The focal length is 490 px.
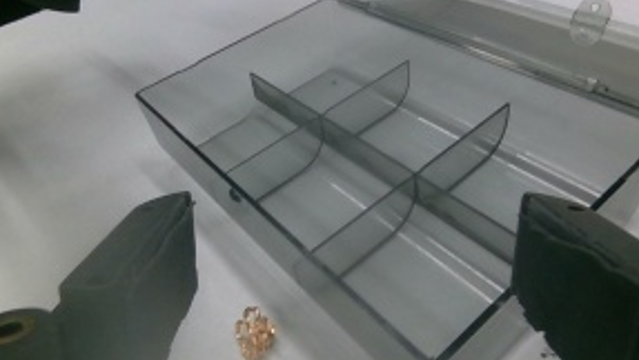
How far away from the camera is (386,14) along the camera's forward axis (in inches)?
9.66

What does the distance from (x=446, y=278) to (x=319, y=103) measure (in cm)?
13.3

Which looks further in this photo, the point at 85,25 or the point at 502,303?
the point at 85,25

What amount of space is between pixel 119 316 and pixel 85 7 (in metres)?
0.459

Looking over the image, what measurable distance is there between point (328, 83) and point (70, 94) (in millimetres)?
181

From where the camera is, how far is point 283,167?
22.8 centimetres

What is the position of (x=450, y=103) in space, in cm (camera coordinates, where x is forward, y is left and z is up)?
(23.9, -6.4, 3.8)

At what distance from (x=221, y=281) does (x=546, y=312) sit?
0.472ft

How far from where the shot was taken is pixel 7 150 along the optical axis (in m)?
0.291

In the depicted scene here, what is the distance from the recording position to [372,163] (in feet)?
0.691

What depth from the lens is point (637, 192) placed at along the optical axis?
16.8cm

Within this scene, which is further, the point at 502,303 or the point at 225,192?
the point at 225,192

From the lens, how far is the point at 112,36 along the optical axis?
38.9 cm

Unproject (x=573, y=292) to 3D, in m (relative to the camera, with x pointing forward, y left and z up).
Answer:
(0.071, -0.037, -0.017)

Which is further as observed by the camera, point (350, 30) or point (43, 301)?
point (350, 30)

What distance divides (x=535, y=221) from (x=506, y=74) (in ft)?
0.460

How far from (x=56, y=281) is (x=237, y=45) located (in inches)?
5.50

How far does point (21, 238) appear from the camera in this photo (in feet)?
0.762

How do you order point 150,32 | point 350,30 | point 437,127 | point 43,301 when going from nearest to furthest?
point 43,301 < point 437,127 < point 350,30 < point 150,32

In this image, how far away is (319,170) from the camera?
9.11 inches

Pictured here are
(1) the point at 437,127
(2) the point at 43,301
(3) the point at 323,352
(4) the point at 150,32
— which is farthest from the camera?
(4) the point at 150,32

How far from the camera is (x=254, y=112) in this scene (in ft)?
0.904

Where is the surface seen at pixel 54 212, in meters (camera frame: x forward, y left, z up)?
(0.243, 0.135, -0.016)
